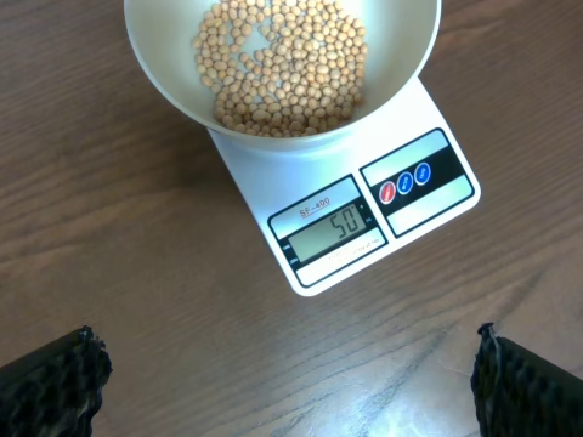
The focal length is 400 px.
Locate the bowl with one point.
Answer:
(164, 73)

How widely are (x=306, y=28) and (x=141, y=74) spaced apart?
13.6 cm

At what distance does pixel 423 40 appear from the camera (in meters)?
0.217

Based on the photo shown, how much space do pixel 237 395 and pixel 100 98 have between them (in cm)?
24.5

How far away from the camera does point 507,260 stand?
0.283 meters

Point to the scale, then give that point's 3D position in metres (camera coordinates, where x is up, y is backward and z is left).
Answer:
(260,170), at (0.033, -0.273, 0.021)

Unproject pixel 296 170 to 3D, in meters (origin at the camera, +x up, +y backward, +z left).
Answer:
(0.033, -0.273, -0.004)

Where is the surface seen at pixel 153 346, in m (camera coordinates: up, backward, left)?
(-0.090, -0.277, 0.097)

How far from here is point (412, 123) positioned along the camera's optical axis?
0.279 meters

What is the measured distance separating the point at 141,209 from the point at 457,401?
26.2cm

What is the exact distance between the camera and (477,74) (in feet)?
1.006

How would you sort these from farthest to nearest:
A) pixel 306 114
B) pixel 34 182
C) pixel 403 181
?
1. pixel 34 182
2. pixel 403 181
3. pixel 306 114

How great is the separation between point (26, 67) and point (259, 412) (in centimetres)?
31.8

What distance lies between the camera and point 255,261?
28.5 cm

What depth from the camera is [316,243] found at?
0.270 meters

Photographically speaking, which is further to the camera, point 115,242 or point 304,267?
point 115,242

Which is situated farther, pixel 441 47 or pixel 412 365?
pixel 441 47

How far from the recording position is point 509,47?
310 millimetres

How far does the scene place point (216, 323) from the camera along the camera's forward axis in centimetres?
27.9
